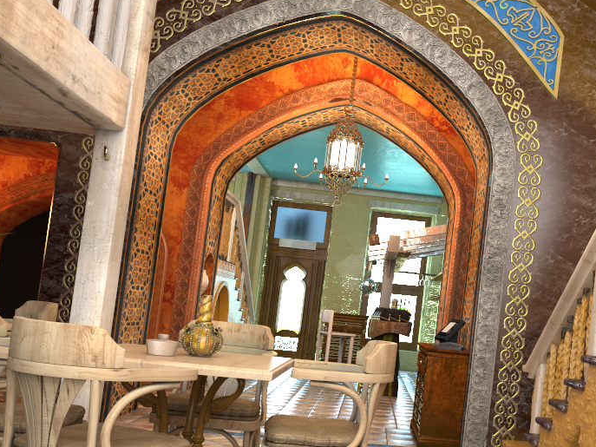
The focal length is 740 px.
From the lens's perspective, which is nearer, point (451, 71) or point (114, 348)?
point (114, 348)

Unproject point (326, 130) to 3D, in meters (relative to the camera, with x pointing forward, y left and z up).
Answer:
(13.24, -0.50, 1.62)

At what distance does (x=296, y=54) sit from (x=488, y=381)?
435 cm

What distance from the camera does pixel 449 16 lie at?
307 inches

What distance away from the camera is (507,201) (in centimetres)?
741

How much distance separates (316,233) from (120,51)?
44.3ft

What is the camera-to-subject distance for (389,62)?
28.1ft

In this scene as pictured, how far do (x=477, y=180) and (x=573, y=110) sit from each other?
1.44m

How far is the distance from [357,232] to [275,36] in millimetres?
10855

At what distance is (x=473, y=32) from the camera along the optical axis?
776cm

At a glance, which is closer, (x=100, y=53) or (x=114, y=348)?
(x=114, y=348)

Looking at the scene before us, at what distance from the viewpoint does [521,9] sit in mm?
7733

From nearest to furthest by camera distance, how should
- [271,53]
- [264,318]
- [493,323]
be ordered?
[493,323]
[271,53]
[264,318]

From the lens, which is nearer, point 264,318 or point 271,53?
point 271,53

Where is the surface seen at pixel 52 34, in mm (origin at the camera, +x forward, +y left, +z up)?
(4498, 1339, 1032)

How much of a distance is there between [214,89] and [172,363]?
223 inches

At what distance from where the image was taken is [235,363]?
3.92 metres

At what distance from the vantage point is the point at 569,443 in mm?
4938

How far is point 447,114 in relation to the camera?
8.61 m

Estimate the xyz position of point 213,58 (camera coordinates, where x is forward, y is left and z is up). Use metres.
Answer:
(8.12, 0.86, 1.70)

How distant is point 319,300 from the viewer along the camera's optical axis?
1864 centimetres

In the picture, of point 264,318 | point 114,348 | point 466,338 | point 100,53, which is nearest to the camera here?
point 114,348

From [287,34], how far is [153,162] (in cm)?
198
